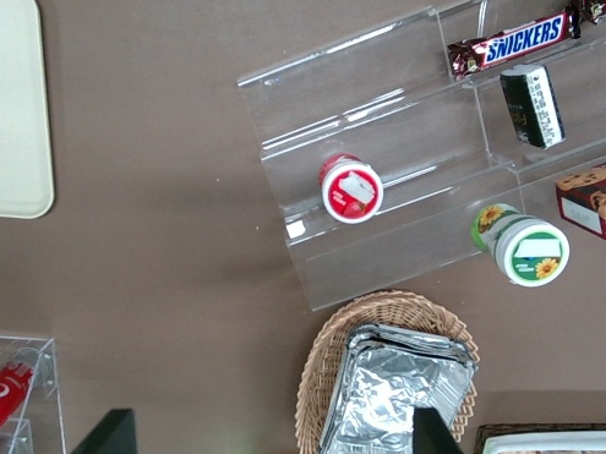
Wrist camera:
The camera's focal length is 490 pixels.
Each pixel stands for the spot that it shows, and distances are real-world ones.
The straight-line distance between the spot at pixel (451, 213) and the spot at pixel (474, 121) is 154 millimeters.
Of the spot at pixel (142, 348) and the spot at pixel (425, 448), the one sitting further away is the spot at pixel (142, 348).
The estimated depth of the spot at pixel (282, 231) from the camera is 610 millimeters.
